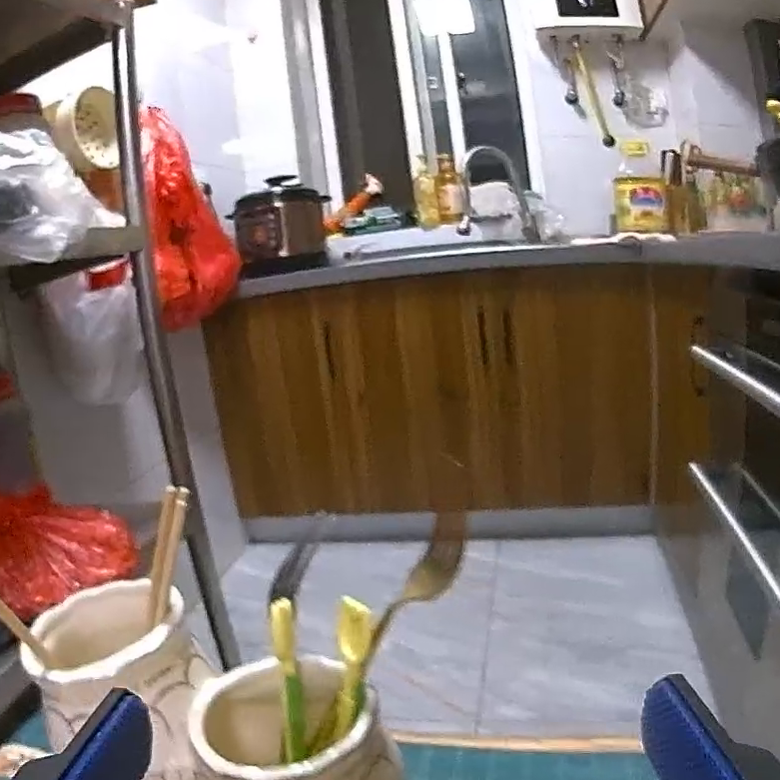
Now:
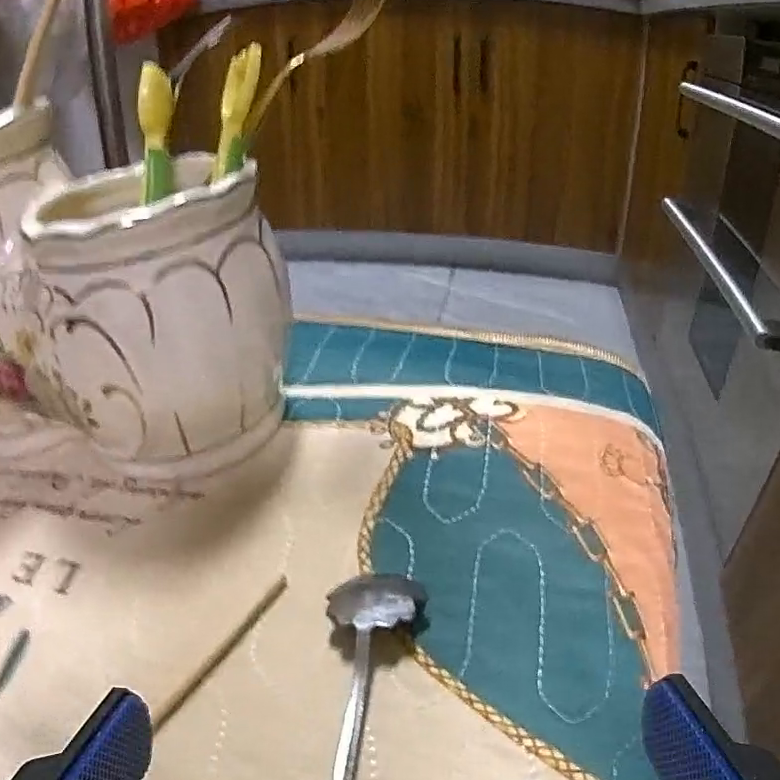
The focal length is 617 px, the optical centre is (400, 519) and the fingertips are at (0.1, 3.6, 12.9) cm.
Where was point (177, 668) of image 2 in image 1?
out of view
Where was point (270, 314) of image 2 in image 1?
out of view
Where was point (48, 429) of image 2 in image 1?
out of view
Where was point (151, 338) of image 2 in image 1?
out of view
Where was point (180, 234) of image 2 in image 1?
[334, 775]
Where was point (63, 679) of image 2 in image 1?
out of view
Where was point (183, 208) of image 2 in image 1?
[337, 762]
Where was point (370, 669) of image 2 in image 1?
out of view
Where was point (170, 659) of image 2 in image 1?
out of view
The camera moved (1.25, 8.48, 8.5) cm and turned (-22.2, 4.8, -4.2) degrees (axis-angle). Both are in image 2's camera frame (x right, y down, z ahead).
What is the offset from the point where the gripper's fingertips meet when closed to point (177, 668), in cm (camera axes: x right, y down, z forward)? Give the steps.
Same point in image 1: out of view, so can't triangulate
Estimated depth ≈ 15.5 cm
Right of the camera ≈ -6.0 cm
Down from the camera ≈ 4.0 cm
From the fingertips = (right, down, depth) - fingertips = (-6.0, 4.0, 15.5) - (0.1, 3.6, 12.9) = (-6.1, 0.4, 2.6) cm
If I closed now, would that point be between the fingertips? no
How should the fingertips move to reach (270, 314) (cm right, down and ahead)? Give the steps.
Same point in image 1: out of view, so can't triangulate
Estimated depth ≈ 18.6 cm
Right of the camera ≈ -4.2 cm
Down from the camera ≈ -6.6 cm
From the fingertips = (right, down, depth) - fingertips = (-4.2, -6.6, 18.6) - (0.1, 3.6, 12.9) = (-4.3, -10.2, 5.7) cm
If I closed now, would that point be between the fingertips? no
